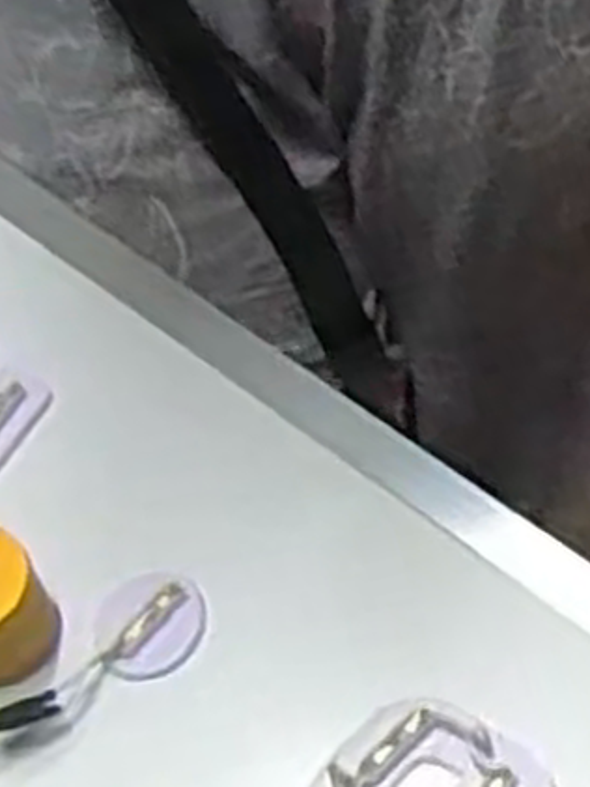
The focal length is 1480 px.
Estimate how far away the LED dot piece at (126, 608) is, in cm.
46.5
